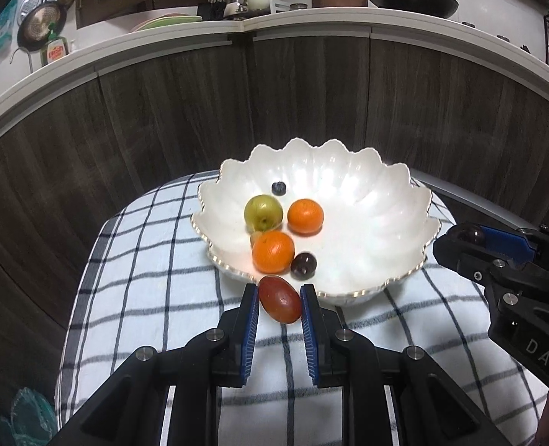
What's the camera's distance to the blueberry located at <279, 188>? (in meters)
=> I'd say 0.355 meters.
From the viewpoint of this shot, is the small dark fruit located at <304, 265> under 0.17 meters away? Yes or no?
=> No.
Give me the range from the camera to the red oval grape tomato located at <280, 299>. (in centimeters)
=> Around 11.2 centimeters.
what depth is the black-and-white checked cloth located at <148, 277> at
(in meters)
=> About 0.262 meters from the camera.
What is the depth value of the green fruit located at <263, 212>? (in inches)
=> That's 10.9 inches.
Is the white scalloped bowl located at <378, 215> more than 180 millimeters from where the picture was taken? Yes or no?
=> Yes.
